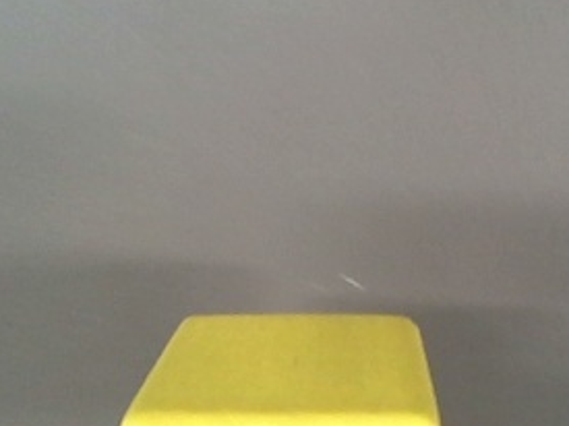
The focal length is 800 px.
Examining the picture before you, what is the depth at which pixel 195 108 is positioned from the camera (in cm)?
24.3

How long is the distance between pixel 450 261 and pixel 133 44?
11.6 cm

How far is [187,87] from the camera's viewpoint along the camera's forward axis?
24.2 cm

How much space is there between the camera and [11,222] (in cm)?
25.8

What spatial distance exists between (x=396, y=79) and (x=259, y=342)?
0.351ft

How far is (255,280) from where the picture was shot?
0.828 feet

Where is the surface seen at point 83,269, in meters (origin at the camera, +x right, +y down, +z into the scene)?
(-0.063, 0.018, 0.259)

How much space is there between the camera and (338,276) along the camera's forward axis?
9.79 inches

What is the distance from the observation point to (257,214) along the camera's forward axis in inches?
9.75

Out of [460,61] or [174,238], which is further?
[174,238]

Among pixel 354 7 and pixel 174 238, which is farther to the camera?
pixel 174 238

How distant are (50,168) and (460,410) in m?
0.149

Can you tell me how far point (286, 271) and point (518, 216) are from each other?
7.3 cm

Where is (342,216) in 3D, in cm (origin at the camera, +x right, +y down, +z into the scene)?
(1.8, 0.1, 24.4)

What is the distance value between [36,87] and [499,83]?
0.456 ft

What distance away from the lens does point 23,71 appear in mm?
248

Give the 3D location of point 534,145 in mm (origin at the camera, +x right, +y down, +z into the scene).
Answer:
(75, -20, 232)

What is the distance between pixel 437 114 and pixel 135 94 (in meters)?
0.091

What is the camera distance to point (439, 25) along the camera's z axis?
229mm

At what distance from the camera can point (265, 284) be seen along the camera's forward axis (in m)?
0.252
